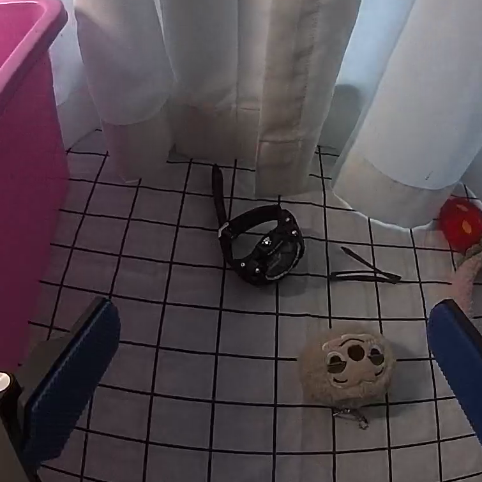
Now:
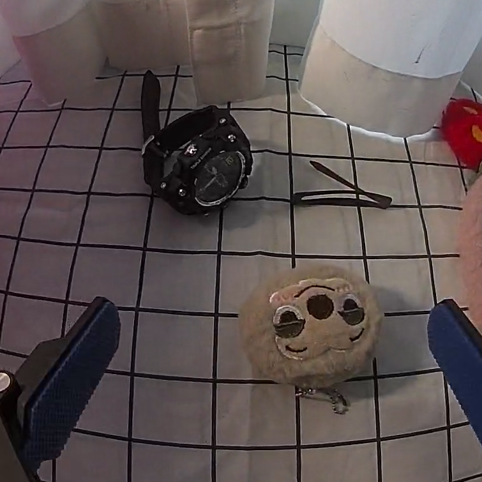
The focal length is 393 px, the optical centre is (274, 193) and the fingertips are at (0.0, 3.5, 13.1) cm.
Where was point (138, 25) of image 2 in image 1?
[210, 126]
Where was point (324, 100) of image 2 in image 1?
[354, 199]
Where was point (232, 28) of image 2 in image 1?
[292, 143]
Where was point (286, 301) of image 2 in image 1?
[334, 348]
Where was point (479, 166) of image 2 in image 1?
[466, 251]
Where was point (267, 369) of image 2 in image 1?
[320, 394]
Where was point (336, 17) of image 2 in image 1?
[371, 142]
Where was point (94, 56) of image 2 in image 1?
[167, 144]
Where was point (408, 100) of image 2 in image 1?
[417, 203]
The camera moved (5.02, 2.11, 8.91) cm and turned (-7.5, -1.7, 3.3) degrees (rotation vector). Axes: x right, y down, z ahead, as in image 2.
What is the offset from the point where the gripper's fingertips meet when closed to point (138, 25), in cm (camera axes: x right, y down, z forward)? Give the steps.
Same point in image 1: (210, 126)
Lens distortion: too large to triangulate
Estimated depth ≈ 27.6 cm
Right of the camera ≈ -10.7 cm
Down from the camera ≈ -13.2 cm
From the fingertips = (right, down, depth) - fingertips = (-10.7, -13.2, 27.6) - (0.0, 3.5, 13.1) = (-10.7, -16.7, 14.5) cm
Would closing now pinch that exact spot? no
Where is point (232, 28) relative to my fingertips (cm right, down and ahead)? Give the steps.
Same point in image 1: (292, 143)
Lens distortion: noticeable, but triangulation still works here
With the camera's turn undone = (292, 143) rotated by (7.5, 1.7, -3.3) degrees = (300, 88)
Parallax in x = 300 - 232 = 68 px
Pixels from centre = 300 - 274 = 26 px
Depth = (focal length · move right - pixels from centre · move ahead) / parallax = (393 · 5.02 - 26 · 8.91) / 68 = (1972.86 - 231.66) / 68 = 1741.2 / 68 = 25.6 cm
Right of the camera ≈ -2.9 cm
Down from the camera ≈ -11.5 cm
From the fingertips = (right, down, depth) - fingertips = (-2.9, -11.5, 25.6) - (0.0, 3.5, 13.1) = (-2.9, -15.0, 12.5) cm
Would closing now pinch that exact spot? no
